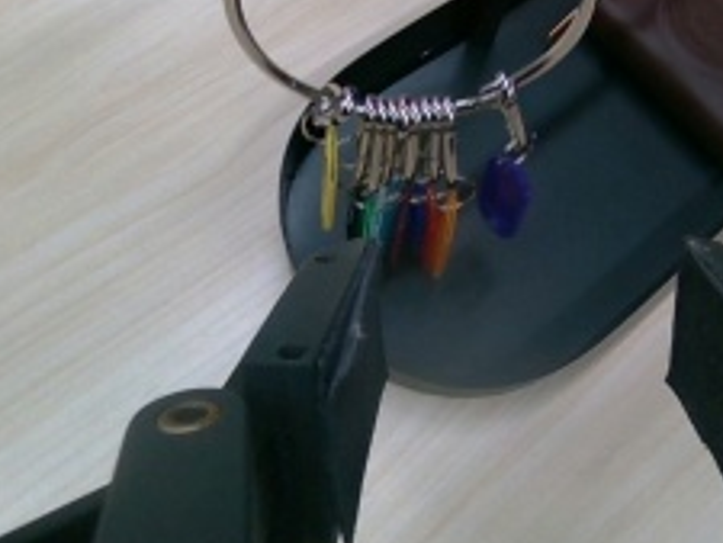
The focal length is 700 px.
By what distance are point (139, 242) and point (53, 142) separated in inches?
2.30

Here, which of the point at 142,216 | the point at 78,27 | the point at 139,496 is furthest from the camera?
the point at 78,27

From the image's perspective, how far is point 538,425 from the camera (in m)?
0.276

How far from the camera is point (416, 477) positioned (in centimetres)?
27.0

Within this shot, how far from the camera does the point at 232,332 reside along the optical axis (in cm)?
28.5

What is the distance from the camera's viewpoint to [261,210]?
30.1cm

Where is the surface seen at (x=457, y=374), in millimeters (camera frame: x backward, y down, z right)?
(-281, 41, 40)

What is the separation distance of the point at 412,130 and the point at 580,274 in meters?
0.115

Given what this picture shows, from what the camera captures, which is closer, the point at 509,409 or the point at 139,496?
the point at 139,496

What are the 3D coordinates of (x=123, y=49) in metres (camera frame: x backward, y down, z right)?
(-0.323, -0.098, -0.103)

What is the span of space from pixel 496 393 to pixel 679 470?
0.271 ft

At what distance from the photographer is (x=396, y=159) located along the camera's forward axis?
0.234m

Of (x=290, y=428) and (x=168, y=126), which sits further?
(x=168, y=126)

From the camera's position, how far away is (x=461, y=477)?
0.885ft

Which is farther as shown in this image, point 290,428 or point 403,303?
point 403,303

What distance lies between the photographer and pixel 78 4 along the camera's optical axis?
1.080 feet

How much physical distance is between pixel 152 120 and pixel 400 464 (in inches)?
7.01

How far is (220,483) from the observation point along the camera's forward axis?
0.207 ft

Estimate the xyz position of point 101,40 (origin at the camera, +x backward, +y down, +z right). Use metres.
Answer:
(-0.324, -0.103, -0.113)

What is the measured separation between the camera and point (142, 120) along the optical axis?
0.312m

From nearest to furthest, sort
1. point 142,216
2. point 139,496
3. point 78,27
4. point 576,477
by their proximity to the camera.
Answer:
point 139,496
point 576,477
point 142,216
point 78,27

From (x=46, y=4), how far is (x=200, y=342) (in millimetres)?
172

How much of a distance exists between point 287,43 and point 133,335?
5.77 inches
